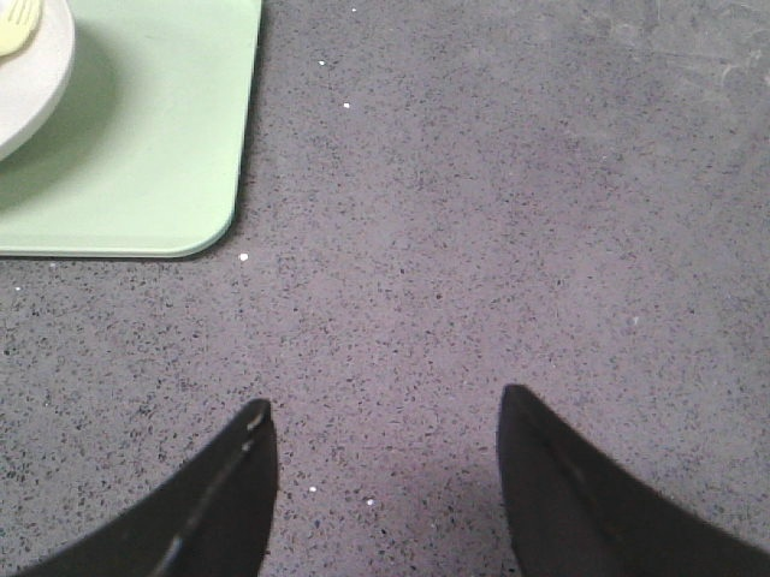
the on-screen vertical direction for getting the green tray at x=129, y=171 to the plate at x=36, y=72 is up
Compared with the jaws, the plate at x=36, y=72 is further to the left in the image.
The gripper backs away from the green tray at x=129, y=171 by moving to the right.
